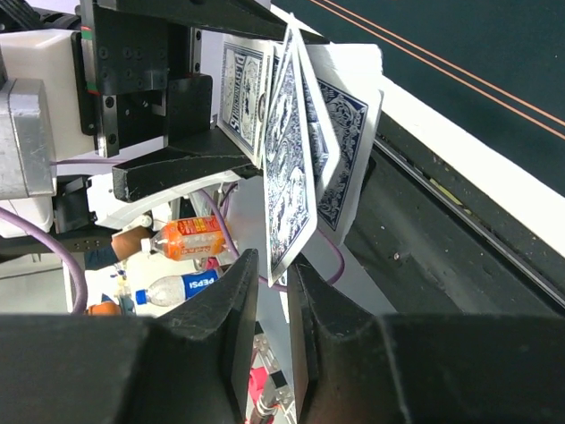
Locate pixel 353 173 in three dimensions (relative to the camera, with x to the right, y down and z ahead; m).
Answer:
(0.026, -0.014, 0.128)

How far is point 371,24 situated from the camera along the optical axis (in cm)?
38.4

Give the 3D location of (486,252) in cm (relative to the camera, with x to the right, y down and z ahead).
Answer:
(17.7, 3.5, 30.4)

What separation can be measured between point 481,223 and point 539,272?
0.058 metres

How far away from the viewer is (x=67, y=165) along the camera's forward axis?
44.5 centimetres

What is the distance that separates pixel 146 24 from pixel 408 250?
0.319 metres

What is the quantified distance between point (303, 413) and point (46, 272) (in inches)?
146.80

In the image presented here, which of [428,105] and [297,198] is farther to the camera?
[428,105]

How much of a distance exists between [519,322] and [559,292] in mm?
293

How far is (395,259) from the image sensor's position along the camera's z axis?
0.395m

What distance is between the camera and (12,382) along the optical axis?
0.030 m

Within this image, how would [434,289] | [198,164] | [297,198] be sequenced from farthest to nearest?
[434,289] > [198,164] > [297,198]

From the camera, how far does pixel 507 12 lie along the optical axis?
26.2 cm

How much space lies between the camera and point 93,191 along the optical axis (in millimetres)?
450

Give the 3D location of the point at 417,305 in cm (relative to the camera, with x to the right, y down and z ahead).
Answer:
(14.4, 10.0, 37.5)

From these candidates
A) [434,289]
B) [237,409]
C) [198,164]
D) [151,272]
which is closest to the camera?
[237,409]

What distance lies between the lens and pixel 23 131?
0.433 feet

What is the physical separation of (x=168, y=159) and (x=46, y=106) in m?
0.067

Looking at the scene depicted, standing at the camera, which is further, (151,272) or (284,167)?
(151,272)

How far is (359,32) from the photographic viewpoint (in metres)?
0.402

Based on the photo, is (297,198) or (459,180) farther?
(459,180)

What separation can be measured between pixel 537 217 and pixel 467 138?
3.37 inches

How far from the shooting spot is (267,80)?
0.567 ft
